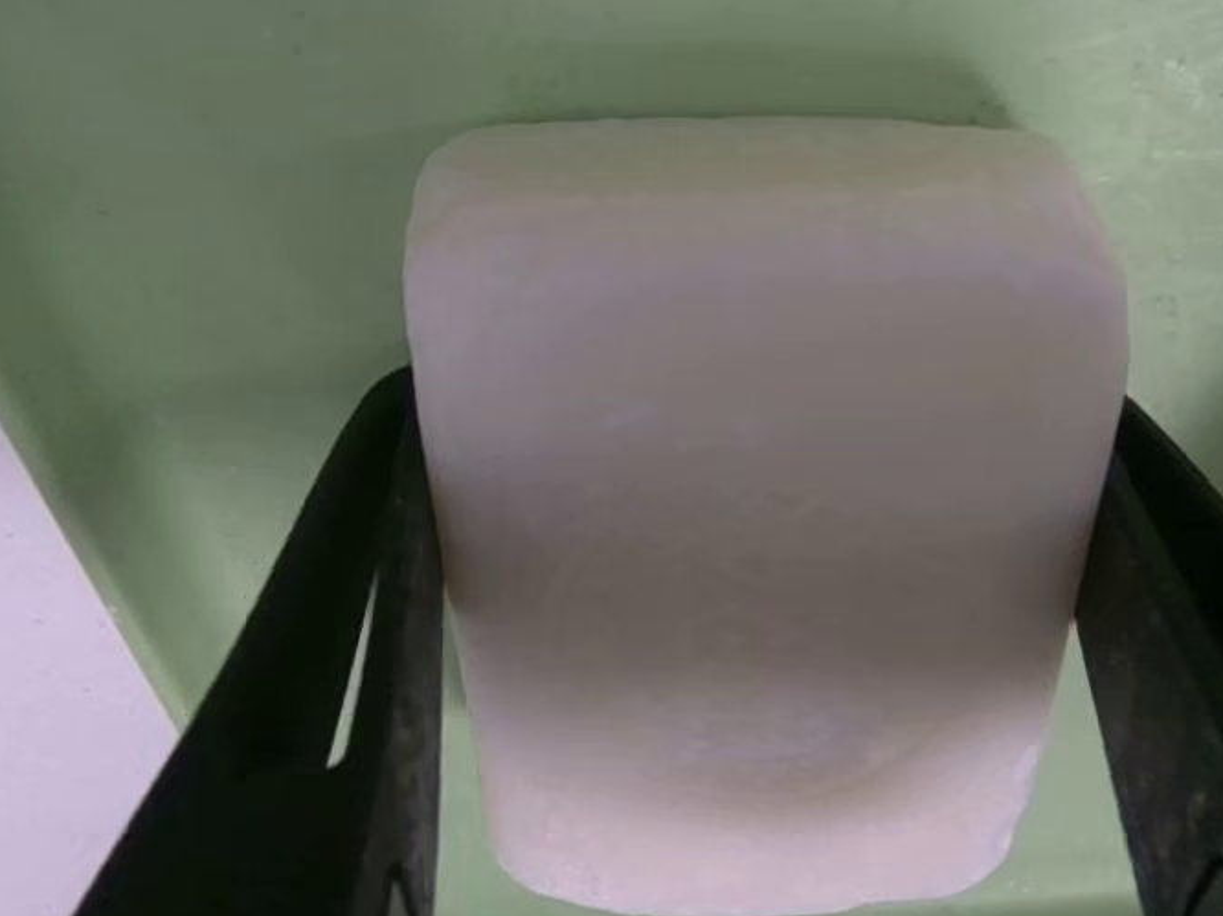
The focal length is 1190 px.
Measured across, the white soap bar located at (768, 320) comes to 6.1 centimeters.
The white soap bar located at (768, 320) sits 10.1 centimeters from the camera.
